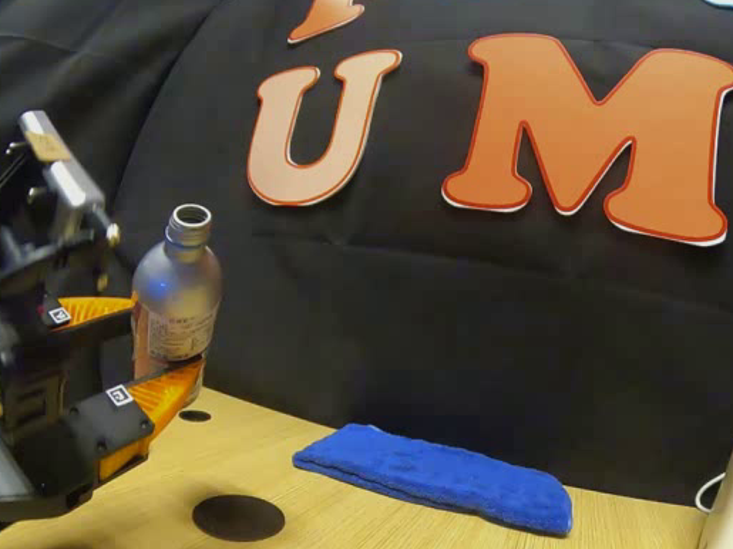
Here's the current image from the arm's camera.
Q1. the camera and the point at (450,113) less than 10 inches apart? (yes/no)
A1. No

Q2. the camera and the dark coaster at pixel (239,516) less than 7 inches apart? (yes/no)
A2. No

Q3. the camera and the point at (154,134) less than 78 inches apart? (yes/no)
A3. Yes

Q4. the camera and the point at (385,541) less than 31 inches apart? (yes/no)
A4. Yes

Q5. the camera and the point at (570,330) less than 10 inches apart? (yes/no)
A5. No

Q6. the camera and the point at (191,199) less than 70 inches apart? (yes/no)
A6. Yes

